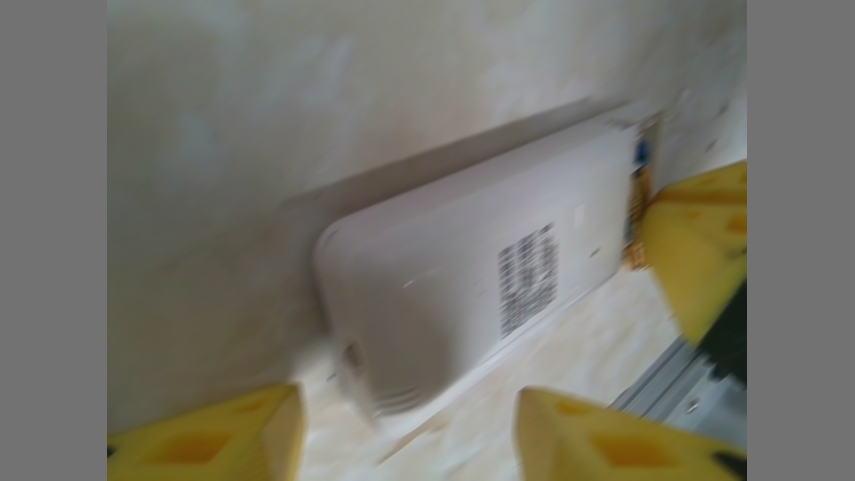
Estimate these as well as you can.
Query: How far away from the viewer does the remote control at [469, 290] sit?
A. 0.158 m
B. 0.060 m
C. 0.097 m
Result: C.
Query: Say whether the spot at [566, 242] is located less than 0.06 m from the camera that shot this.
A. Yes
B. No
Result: B.
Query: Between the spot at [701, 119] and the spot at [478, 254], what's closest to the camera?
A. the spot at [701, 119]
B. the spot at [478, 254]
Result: B.
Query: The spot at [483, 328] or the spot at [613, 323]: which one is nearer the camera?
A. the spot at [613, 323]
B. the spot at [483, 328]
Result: B.
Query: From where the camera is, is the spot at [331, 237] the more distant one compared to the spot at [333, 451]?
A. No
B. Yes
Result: A.
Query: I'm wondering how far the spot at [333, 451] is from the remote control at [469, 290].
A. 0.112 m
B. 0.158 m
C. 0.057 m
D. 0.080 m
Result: C.
